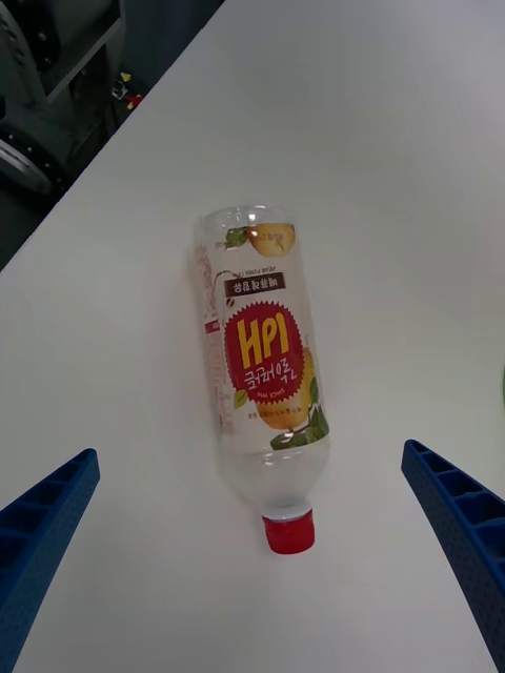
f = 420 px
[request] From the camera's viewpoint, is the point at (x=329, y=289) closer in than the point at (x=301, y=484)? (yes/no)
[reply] no
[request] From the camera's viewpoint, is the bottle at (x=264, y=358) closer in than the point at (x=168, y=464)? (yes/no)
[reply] yes
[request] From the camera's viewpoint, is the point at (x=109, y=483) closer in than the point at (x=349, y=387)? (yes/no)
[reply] yes
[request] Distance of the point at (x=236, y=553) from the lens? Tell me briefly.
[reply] The point at (x=236, y=553) appears at a camera distance of 11.2 inches.
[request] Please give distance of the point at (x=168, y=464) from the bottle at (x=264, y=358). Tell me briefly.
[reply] distance from the point at (x=168, y=464) to the bottle at (x=264, y=358) is roughly 4.0 inches
